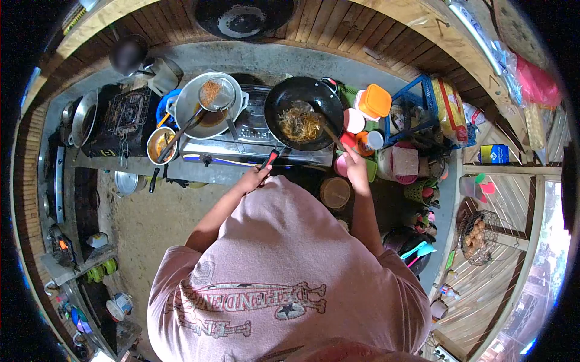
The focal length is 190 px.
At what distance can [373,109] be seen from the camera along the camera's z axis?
2.599 ft

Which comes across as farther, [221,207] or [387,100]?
[387,100]

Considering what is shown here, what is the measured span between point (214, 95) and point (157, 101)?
0.47 m

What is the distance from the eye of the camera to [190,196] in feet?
4.79

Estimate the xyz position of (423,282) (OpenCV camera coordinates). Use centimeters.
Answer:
(82.2, 59.3, 83.7)

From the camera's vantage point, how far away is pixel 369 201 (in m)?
0.53

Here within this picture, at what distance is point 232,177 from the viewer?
0.87m

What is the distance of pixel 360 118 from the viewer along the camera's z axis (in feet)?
2.80

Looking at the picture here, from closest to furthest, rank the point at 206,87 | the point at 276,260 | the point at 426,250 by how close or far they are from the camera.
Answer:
the point at 276,260 < the point at 206,87 < the point at 426,250

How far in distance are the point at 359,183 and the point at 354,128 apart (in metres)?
0.43

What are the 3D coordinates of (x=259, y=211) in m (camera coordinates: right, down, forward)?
(-0.071, 0.049, 0.384)

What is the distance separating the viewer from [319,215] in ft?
1.30

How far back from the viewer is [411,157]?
789mm

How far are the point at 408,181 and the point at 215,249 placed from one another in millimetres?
915

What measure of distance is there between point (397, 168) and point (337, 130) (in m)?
0.34

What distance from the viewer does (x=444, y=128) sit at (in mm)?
529

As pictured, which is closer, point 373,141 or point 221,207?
point 221,207

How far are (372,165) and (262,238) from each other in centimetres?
80.7

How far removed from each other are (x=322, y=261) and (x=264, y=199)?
0.700 ft

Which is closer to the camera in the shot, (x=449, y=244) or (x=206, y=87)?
(x=206, y=87)

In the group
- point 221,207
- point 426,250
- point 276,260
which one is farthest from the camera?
point 426,250

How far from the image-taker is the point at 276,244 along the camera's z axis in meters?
0.29

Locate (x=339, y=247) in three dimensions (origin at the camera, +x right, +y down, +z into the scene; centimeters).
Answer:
(7.6, 9.8, 28.8)
